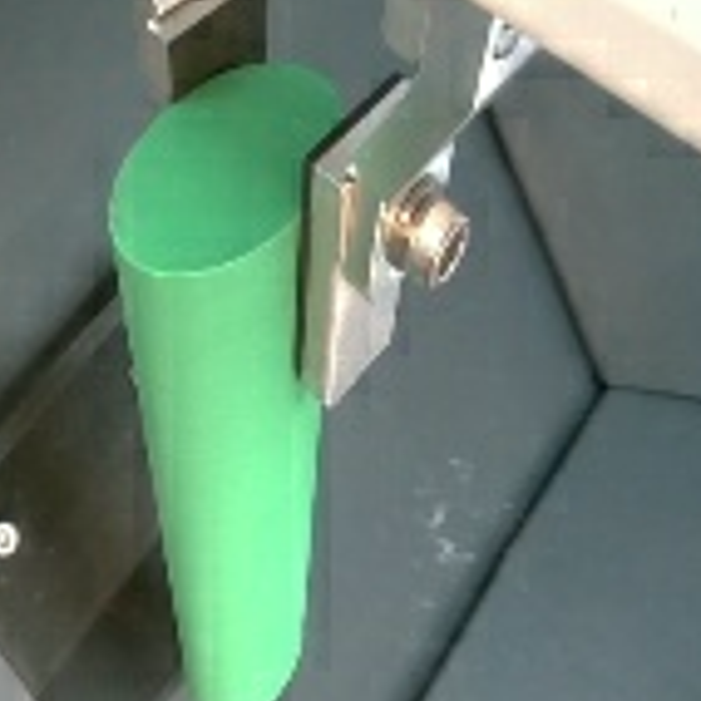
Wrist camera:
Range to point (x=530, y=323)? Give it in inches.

18.3

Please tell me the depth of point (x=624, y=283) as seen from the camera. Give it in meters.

0.468

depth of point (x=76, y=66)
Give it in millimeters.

313

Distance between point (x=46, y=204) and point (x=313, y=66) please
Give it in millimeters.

143

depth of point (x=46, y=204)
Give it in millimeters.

302

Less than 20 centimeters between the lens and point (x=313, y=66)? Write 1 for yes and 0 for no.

0

